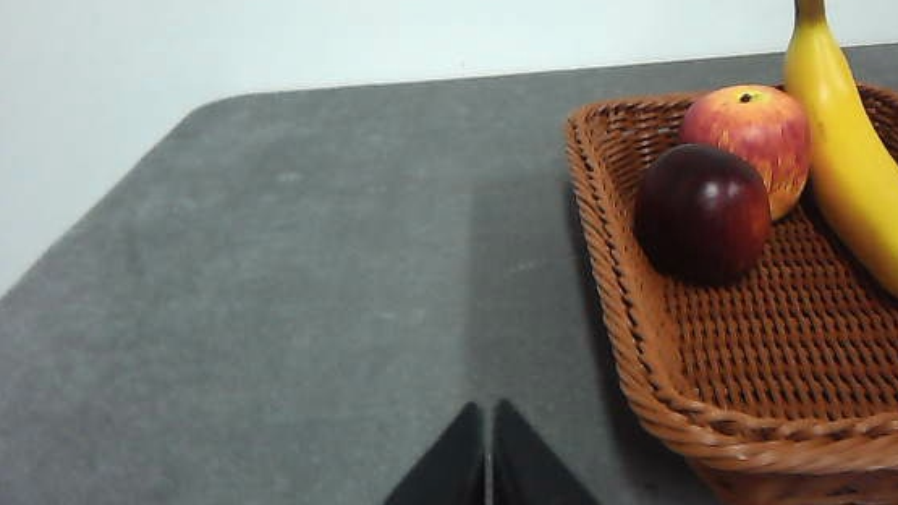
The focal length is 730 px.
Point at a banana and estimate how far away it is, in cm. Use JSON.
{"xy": [868, 172], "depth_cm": 35.3}
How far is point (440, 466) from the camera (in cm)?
9.8
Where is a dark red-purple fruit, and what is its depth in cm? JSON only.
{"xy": [704, 214], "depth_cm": 32.8}
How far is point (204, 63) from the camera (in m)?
0.697
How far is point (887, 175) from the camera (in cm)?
34.8
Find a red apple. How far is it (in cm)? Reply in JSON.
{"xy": [748, 141], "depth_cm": 36.3}
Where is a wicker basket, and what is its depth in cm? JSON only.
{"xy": [639, 343], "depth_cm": 24.5}
